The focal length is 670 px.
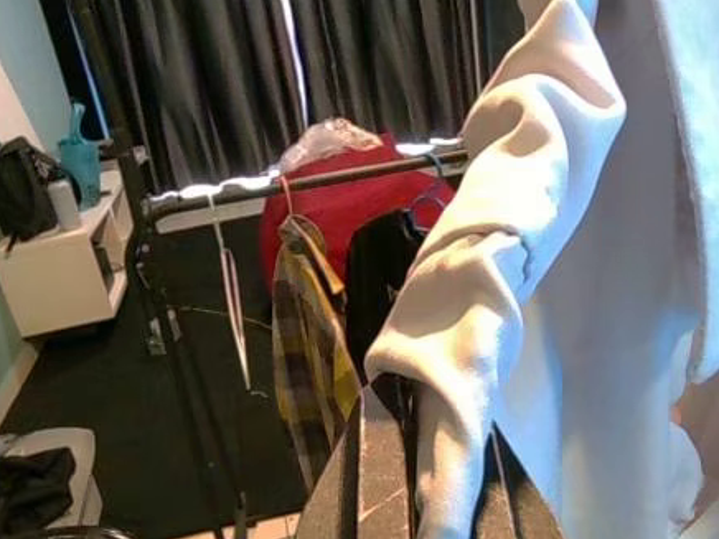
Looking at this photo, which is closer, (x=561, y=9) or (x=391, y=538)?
(x=391, y=538)

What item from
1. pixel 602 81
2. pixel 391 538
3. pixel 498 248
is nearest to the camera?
pixel 391 538

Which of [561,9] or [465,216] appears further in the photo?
[561,9]

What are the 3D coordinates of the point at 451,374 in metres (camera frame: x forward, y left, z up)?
(0.080, -0.011, -0.013)

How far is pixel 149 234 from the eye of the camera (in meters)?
0.905

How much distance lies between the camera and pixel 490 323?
8.5 centimetres

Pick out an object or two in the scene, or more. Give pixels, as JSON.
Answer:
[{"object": "clothes rail", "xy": [300, 182]}, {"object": "shirt", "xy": [614, 238]}]

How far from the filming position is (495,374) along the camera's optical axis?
0.270 ft

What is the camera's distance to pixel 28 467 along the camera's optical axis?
1.124 metres

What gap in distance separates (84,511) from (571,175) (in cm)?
130.6

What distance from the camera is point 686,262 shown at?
150mm

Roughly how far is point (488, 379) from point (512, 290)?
0.049 ft

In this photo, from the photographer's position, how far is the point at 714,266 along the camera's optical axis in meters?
0.141

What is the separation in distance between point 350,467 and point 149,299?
0.895m

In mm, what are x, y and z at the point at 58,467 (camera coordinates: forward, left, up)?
(1162, 535, -352)

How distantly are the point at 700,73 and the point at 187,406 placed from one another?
3.124 feet

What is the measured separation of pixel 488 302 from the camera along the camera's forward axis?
8.7 cm

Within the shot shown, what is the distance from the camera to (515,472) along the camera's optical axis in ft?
0.255
